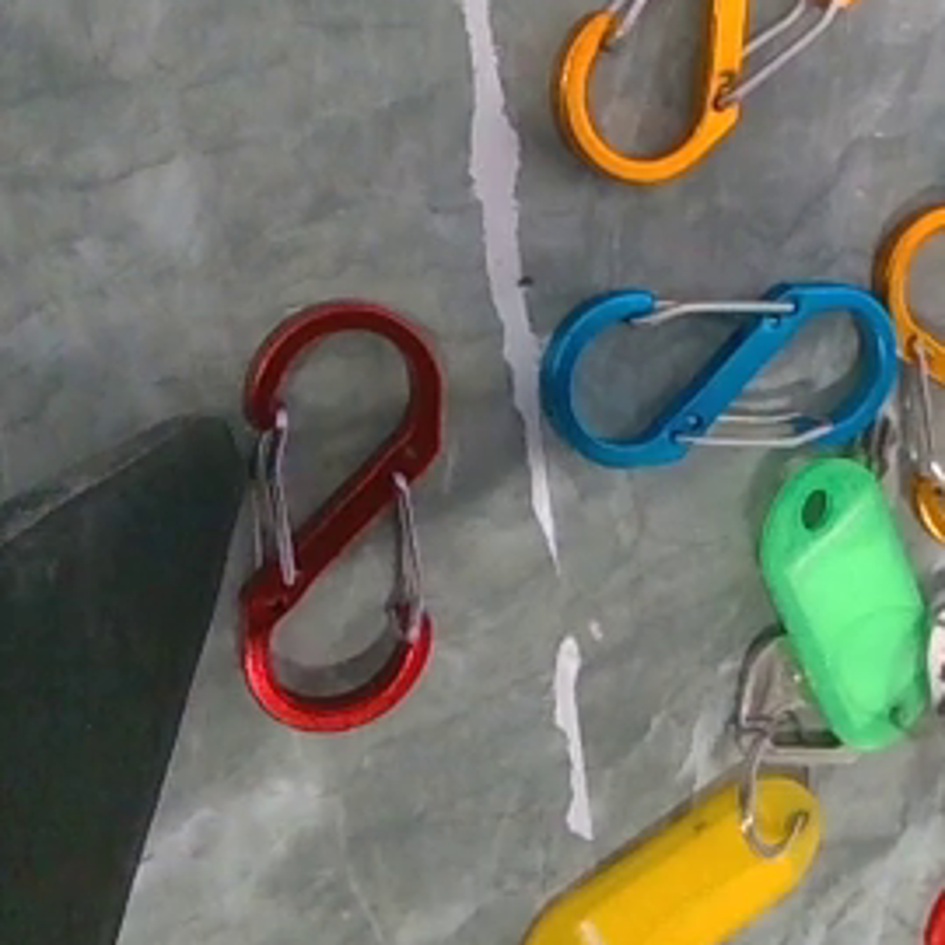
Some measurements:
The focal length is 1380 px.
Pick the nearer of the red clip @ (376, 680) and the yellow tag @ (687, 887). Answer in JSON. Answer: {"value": "red clip"}
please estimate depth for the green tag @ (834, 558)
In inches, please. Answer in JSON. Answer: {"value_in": 7.5}
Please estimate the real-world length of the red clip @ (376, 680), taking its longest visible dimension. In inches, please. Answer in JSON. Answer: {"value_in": 2.0}
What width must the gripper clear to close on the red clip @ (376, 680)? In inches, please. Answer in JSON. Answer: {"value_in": 0.7}
